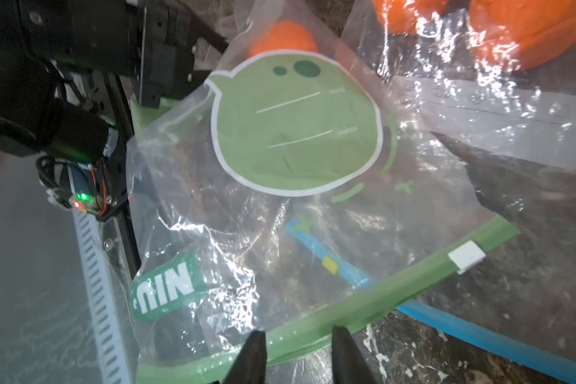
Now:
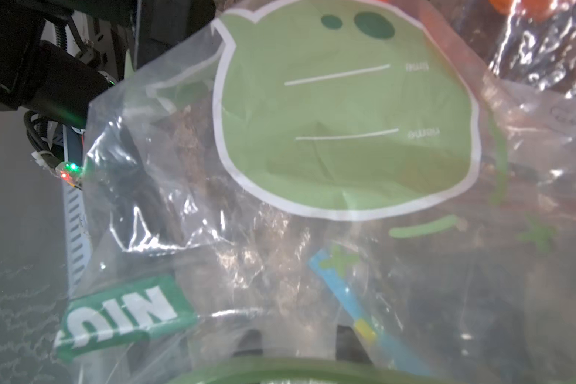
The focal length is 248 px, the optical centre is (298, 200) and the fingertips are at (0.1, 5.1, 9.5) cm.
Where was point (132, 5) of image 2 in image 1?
[137, 60]
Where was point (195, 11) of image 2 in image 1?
[180, 61]
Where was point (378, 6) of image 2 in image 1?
[308, 55]
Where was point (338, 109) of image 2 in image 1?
[293, 123]
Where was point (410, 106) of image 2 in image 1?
[337, 115]
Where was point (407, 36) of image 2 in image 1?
[329, 72]
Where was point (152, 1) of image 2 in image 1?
[150, 57]
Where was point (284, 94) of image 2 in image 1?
[257, 118]
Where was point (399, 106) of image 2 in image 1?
[330, 115]
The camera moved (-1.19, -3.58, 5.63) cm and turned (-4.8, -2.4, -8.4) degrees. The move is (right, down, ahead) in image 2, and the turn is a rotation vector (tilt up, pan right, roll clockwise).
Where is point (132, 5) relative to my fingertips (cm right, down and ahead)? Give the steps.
Same point in image 1: (137, 60)
Lens distortion: small
Without the rotation = (137, 60) rotated by (4.8, 2.4, 8.4) degrees = (167, 13)
Parallax in x = 167 - 132 = 35 px
Pixels from centre = 167 - 298 = -131 px
Depth = (focal length · move right - pixels from centre · move ahead) / parallax = (248 · (-1.19) - (-131) · 5.63) / 35 = (-295.12 - (-737.53)) / 35 = 442.41 / 35 = 12.6 cm
Right of the camera ≈ -8.4 cm
Down from the camera ≈ -9.2 cm
From the fingertips = (right, down, depth) - fingertips = (-8.4, -9.2, 12.6) - (0.1, 5.1, 9.5) = (-8.5, -14.3, 3.1) cm
Between the fingers? no
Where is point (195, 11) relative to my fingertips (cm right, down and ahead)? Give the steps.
Same point in image 1: (180, 61)
Lens distortion: small, but non-square pixels can throw off triangulation
Estimated depth ≈ 12.4 cm
Right of the camera ≈ -5.2 cm
Down from the camera ≈ -8.8 cm
From the fingertips = (right, down, depth) - fingertips = (-5.2, -8.8, 12.4) - (0.1, 5.1, 9.5) = (-5.3, -13.9, 2.9) cm
Between the fingers? no
